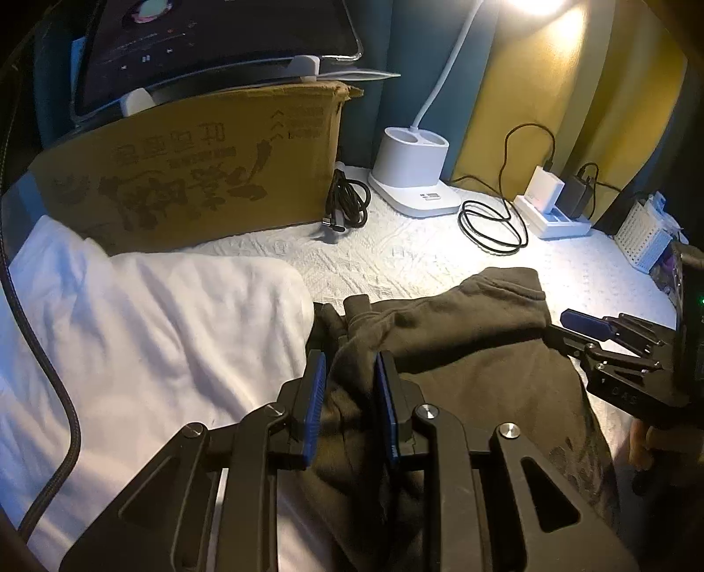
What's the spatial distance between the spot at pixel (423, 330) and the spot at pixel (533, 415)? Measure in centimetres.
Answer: Roughly 8.7 centimeters.
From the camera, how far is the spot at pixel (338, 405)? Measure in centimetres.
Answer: The camera is 11.2 centimeters from the spot at pixel (338, 405).
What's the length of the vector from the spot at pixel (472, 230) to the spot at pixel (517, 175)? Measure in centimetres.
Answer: ~15.0 centimeters
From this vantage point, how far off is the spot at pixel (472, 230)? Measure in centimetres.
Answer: It's 28.5 centimeters away.
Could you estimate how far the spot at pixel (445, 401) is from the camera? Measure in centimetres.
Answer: 12.8 centimeters.
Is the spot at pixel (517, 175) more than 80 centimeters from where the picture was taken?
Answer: nope
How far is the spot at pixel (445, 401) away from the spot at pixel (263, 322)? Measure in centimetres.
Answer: ~10.5 centimeters
